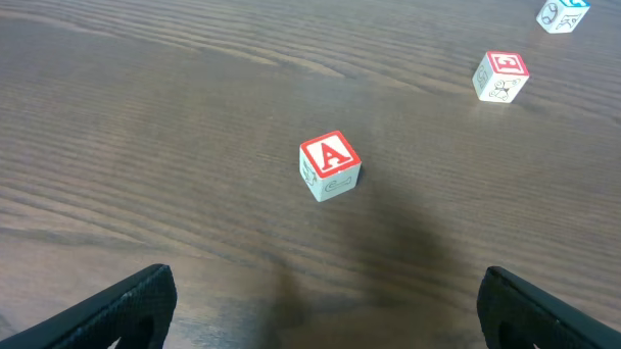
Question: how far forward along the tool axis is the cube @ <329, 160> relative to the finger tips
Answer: Roughly 11.6 centimeters.

